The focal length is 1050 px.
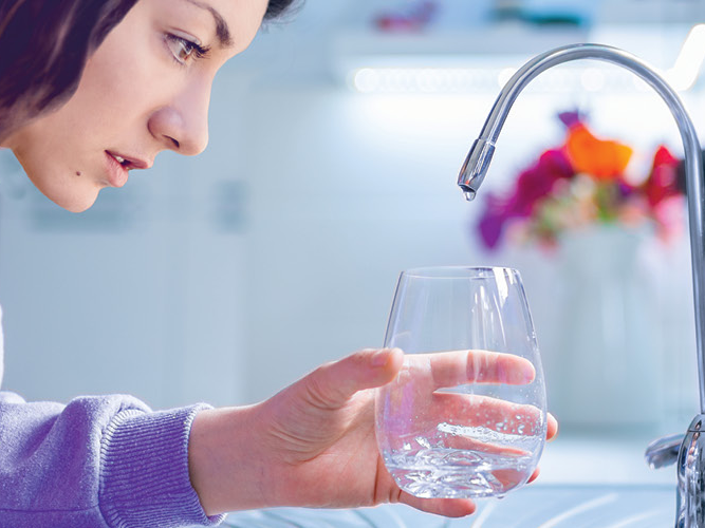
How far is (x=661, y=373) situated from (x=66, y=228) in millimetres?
1377

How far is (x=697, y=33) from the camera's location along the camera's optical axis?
1.91m

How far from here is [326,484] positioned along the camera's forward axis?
0.77m

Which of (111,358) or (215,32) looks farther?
(111,358)

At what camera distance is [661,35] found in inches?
78.9

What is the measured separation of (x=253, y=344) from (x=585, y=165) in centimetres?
112

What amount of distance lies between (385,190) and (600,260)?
909mm

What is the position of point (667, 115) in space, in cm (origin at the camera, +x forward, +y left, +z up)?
(233, -72, 34)

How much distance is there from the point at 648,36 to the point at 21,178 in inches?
56.8

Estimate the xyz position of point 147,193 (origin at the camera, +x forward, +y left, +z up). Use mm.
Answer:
(2487, 464, 161)

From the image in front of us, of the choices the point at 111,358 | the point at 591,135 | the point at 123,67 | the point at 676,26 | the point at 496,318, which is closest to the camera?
the point at 496,318

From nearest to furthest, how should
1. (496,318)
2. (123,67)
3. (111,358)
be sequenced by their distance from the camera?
(496,318) → (123,67) → (111,358)

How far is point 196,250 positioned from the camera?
2489 millimetres

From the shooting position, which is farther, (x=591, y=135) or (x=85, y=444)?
(x=591, y=135)

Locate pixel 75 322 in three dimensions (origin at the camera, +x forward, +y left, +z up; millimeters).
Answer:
(2495, 623, -134)

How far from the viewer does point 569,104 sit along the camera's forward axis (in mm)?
2295

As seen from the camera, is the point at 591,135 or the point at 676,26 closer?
the point at 591,135

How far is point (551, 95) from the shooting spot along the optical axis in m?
2.32

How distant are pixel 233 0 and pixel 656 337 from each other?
1.13 metres

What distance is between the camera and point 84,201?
85 centimetres

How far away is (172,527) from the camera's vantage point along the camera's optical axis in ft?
2.60

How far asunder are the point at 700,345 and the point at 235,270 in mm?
1954

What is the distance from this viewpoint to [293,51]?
2.26 metres
